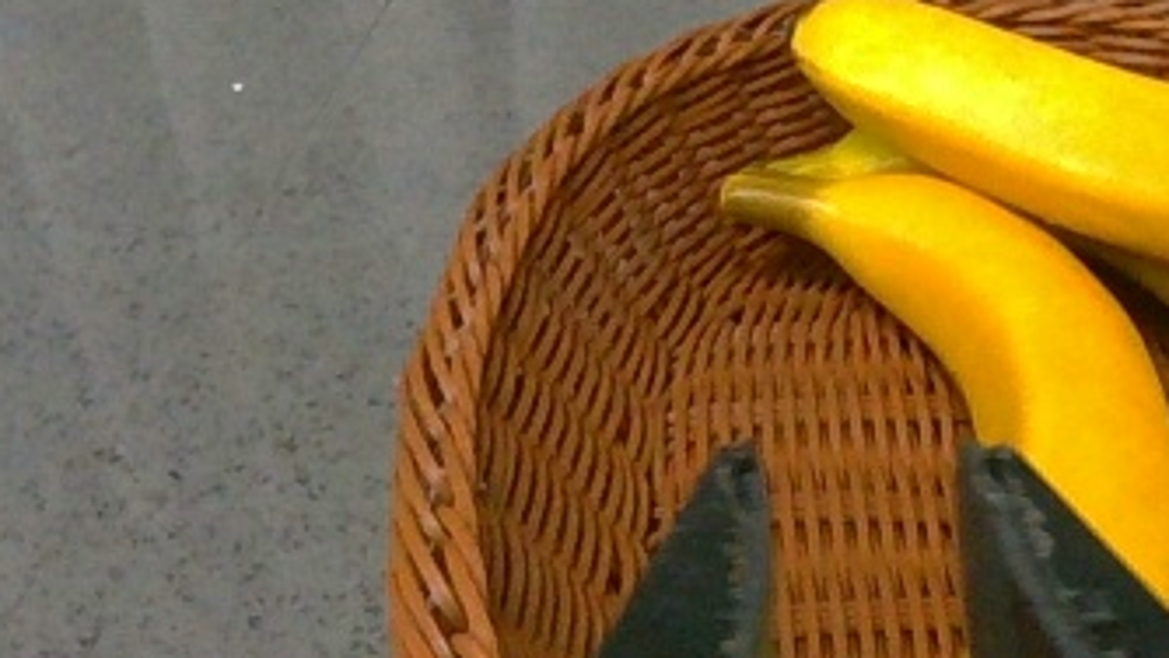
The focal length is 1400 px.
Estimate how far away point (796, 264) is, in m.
0.384
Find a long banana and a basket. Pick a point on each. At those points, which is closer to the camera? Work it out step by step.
Long banana: pixel (1051, 365), depth ≈ 28.7 cm
Basket: pixel (614, 330), depth ≈ 33.6 cm
Comparison: 28.7 < 33.6
Answer: long banana
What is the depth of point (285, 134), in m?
0.473
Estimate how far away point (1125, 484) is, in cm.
25.4
